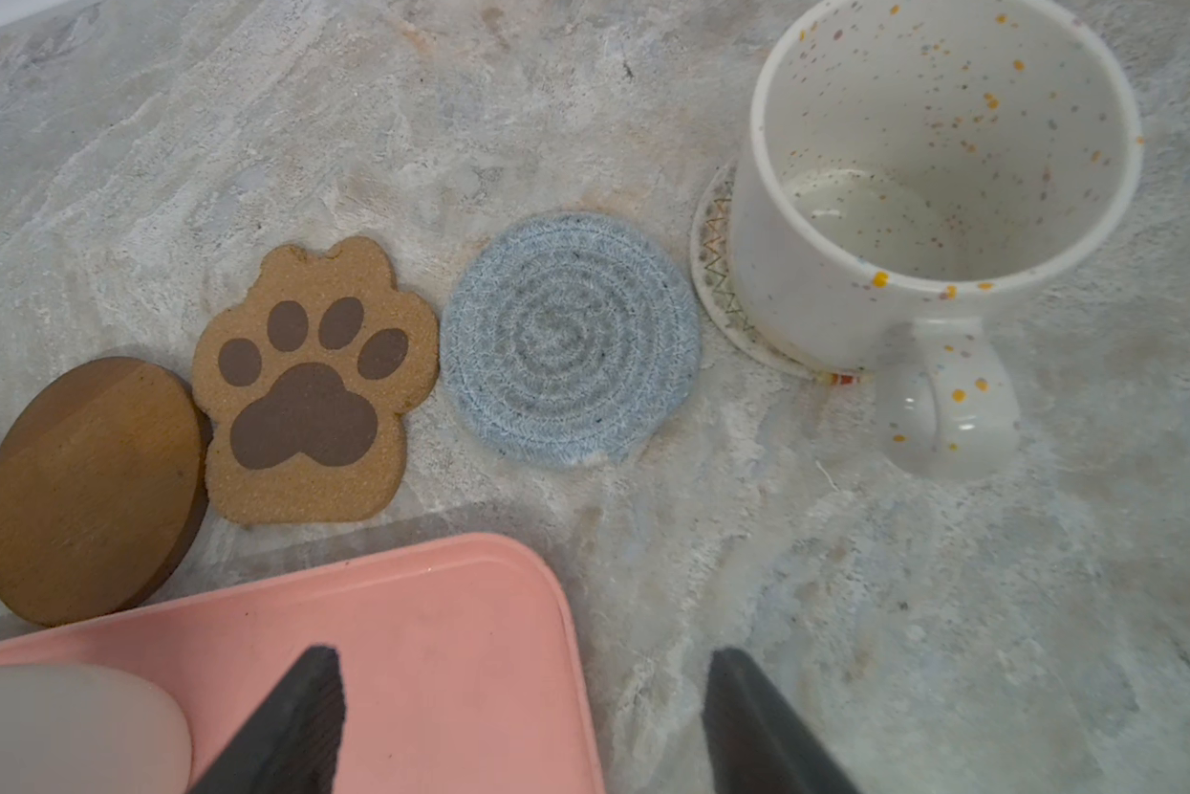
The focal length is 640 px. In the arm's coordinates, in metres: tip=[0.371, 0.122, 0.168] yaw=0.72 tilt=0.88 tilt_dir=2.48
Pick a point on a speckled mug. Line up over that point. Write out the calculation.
Speckled mug: at (936, 180)
Going straight down, the gripper lands at: (606, 632)
Error right in the image ≈ 0.130 m
Error up in the image ≈ 0.141 m
Image right, in the arm's axes = (cos(yaw), sin(yaw)) = (cos(0.72), sin(0.72)) = (0.752, 0.659)
Image up, in the arm's axes = (-sin(yaw), cos(yaw)) = (-0.659, 0.752)
Move = error right × image right + error up × image up = 0.130 × (0.752, 0.659) + 0.141 × (-0.659, 0.752) = (0.005, 0.192) m
Goal = tip + move = (0.371, 0.122) + (0.005, 0.192) = (0.376, 0.314) m
Length of the move = √(0.005² + 0.192²) = 0.192 m
Lined up already (within 0.02 m)? 0.192 ≥ 0.02, so no
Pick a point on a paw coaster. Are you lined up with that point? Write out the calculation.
Paw coaster: at (314, 381)
Going straight down, the gripper lands at: (606, 632)
Error right in the image ≈ -0.122 m
Error up in the image ≈ 0.093 m
Image right, in the arm's axes = (cos(yaw), sin(yaw)) = (cos(0.72), sin(0.72)) = (0.752, 0.659)
Image up, in the arm's axes = (-sin(yaw), cos(yaw)) = (-0.659, 0.752)
Move = error right × image right + error up × image up = -0.122 × (0.752, 0.659) + 0.093 × (-0.659, 0.752) = (-0.153, -0.010) m
Goal = tip + move = (0.371, 0.122) + (-0.153, -0.010) = (0.218, 0.112) m
Length of the move = √((-0.153)² + (-0.010)²) = 0.153 m
Lined up (within 0.02 m)? 0.153 ≥ 0.02, so no
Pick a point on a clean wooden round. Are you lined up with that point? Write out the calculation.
Clean wooden round: at (95, 486)
Going straight down, the gripper lands at: (606, 632)
Error right in the image ≈ -0.219 m
Error up in the image ≈ 0.054 m
Image right, in the arm's axes = (cos(yaw), sin(yaw)) = (cos(0.72), sin(0.72)) = (0.752, 0.659)
Image up, in the arm's axes = (-sin(yaw), cos(yaw)) = (-0.659, 0.752)
Move = error right × image right + error up × image up = -0.219 × (0.752, 0.659) + 0.054 × (-0.659, 0.752) = (-0.200, -0.104) m
Goal = tip + move = (0.371, 0.122) + (-0.200, -0.104) = (0.171, 0.018) m
Length of the move = √((-0.200)² + (-0.104)²) = 0.225 m
Lined up (within 0.02 m)? 0.225 ≥ 0.02, so no
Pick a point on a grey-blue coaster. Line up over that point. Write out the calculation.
Grey-blue coaster: at (573, 338)
Going straight down, the gripper lands at: (606, 632)
Error right in the image ≈ -0.008 m
Error up in the image ≈ 0.103 m
Image right, in the arm's axes = (cos(yaw), sin(yaw)) = (cos(0.72), sin(0.72)) = (0.752, 0.659)
Image up, in the arm's axes = (-sin(yaw), cos(yaw)) = (-0.659, 0.752)
Move = error right × image right + error up × image up = -0.008 × (0.752, 0.659) + 0.103 × (-0.659, 0.752) = (-0.074, 0.072) m
Goal = tip + move = (0.371, 0.122) + (-0.074, 0.072) = (0.297, 0.194) m
Length of the move = √((-0.074)² + 0.072²) = 0.103 m
Lined up already (within 0.02 m)? 0.103 ≥ 0.02, so no
